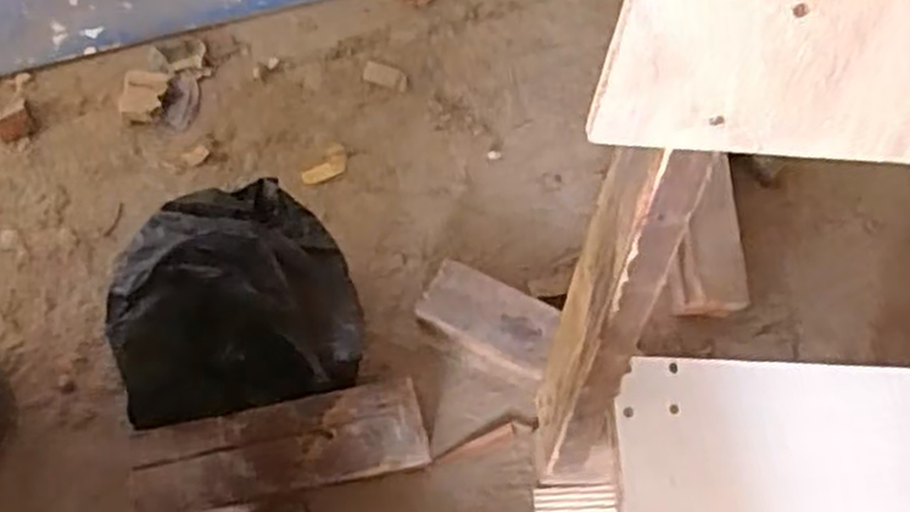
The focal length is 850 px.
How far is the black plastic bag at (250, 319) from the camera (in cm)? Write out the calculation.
Edge pixels: (104, 334), (352, 279)
Real size: about 18.4 cm
Apparent size = sqrt((352 - 104)^2 + (334 - 279)^2) = 254 px
Distance = focal length * real size / apparent size = 850 * 18.4 / 254 = 61.6 cm
